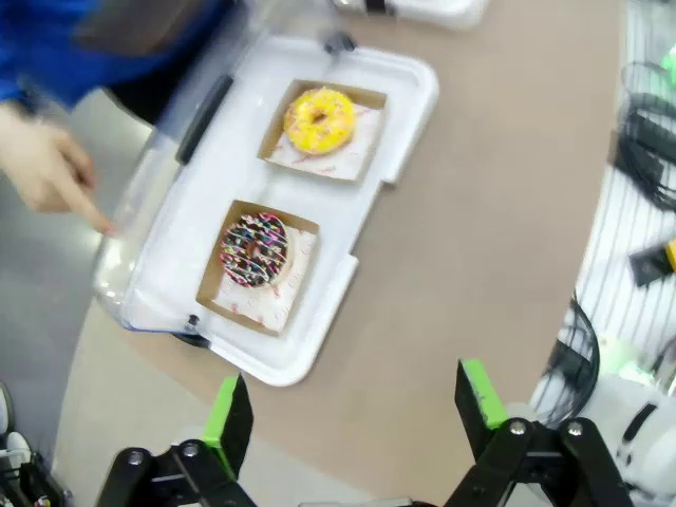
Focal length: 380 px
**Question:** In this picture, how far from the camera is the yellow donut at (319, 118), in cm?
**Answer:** 47.9

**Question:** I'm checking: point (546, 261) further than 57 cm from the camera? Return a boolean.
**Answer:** false

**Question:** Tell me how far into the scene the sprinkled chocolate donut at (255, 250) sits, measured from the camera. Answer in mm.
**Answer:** 453

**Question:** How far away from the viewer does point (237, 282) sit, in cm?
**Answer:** 46.4

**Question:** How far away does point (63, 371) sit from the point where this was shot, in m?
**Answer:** 1.665

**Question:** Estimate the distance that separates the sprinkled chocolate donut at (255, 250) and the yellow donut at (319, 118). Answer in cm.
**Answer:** 19.2

